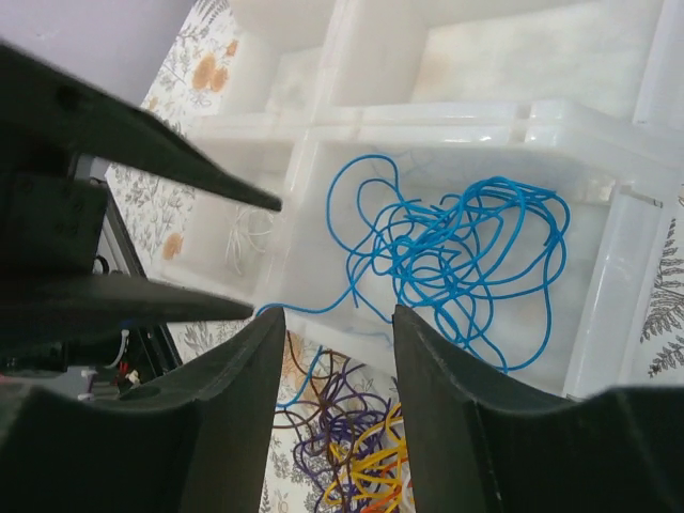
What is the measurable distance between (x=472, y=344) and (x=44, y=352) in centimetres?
40.4

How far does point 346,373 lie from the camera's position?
11.58 inches

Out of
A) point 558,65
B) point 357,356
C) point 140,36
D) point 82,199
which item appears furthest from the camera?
point 140,36

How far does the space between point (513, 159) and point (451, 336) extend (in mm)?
115

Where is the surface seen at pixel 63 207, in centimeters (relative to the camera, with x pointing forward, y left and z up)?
(16.3, 11.0, 2.1)

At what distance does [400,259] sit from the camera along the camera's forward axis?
25.3 cm

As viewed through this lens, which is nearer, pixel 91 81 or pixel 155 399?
pixel 155 399

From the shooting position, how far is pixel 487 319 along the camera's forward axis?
0.805ft

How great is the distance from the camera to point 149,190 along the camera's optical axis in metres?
0.537

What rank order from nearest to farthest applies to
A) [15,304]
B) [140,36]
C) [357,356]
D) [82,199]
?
[15,304], [82,199], [357,356], [140,36]

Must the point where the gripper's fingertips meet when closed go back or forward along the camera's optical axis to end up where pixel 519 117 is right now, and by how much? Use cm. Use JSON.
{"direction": "forward", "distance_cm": 2.7}

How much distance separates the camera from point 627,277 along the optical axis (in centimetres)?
17.6

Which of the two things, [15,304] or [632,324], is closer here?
[15,304]

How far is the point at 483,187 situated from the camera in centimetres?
22.8

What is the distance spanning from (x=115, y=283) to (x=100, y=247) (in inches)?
19.90

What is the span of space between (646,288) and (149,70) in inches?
26.26

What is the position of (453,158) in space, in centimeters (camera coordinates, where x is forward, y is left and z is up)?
(20.8, -5.5, 5.1)

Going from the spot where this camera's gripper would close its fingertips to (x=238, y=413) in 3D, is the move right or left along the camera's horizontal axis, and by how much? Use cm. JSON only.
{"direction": "left", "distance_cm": 2.0}

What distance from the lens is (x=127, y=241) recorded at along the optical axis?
0.549 meters

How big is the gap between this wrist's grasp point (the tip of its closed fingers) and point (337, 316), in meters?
0.134

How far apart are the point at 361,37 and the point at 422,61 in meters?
0.069

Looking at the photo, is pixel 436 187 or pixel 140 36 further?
pixel 140 36

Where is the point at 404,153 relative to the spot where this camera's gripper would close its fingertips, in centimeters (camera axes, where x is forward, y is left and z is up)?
(7.2, -3.4, 7.6)

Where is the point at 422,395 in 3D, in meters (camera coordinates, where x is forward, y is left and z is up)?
(0.100, -0.019, -0.032)

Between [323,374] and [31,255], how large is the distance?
20.7 centimetres

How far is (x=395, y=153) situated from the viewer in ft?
0.739

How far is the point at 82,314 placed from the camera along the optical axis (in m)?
0.140
